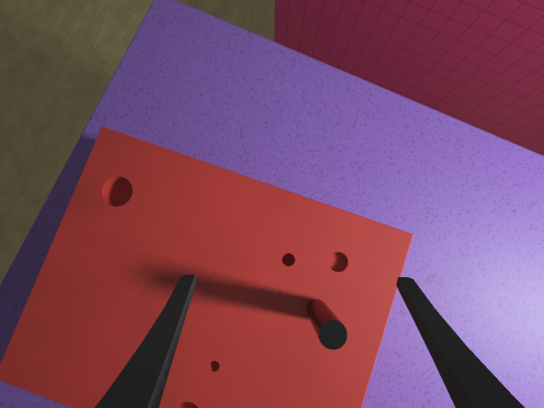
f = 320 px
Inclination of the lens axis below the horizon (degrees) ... 83
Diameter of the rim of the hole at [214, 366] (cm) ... 0.6
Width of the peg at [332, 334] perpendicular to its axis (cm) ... 1.3
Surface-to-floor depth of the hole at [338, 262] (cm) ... 0.4
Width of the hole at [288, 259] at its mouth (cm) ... 0.8
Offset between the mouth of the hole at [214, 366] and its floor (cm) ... 0.5
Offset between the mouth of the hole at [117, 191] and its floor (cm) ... 1.1
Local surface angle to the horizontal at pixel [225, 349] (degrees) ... 0
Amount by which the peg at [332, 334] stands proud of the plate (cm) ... 5.1
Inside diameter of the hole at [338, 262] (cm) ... 1.2
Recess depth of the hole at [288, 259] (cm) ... 0.8
